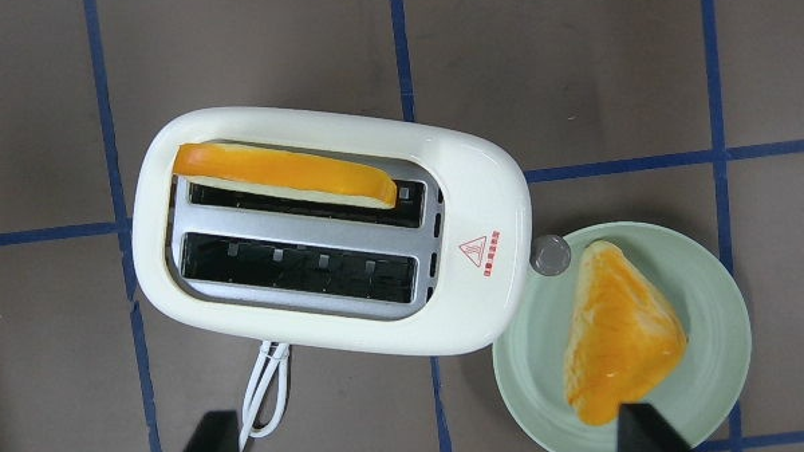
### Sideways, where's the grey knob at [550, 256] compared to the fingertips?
right: 8.7 cm

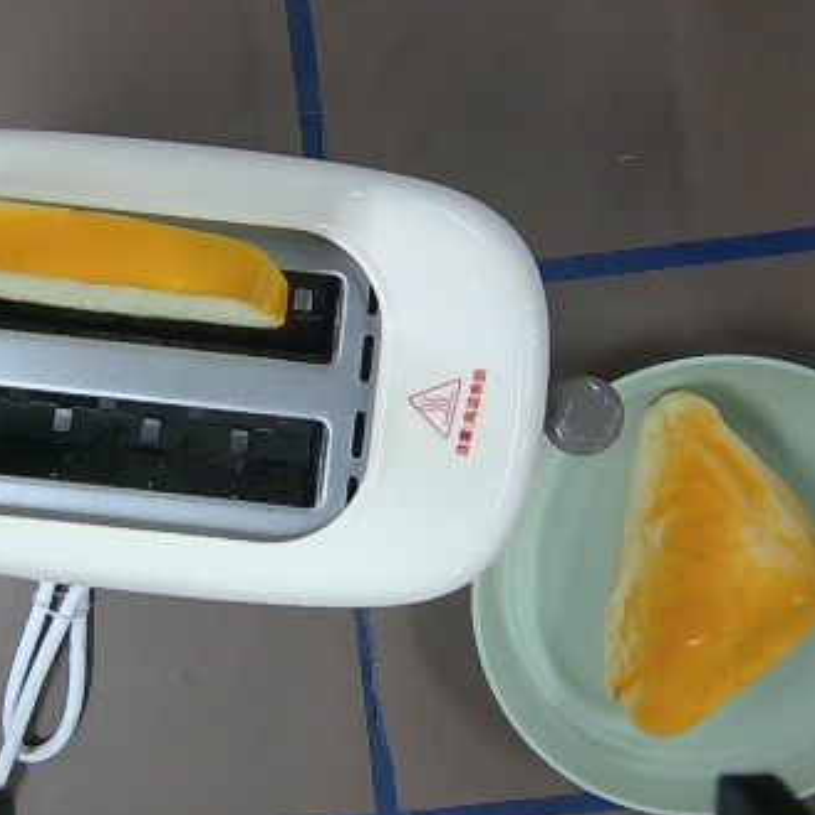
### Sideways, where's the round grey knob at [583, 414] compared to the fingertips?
right: 8.1 cm

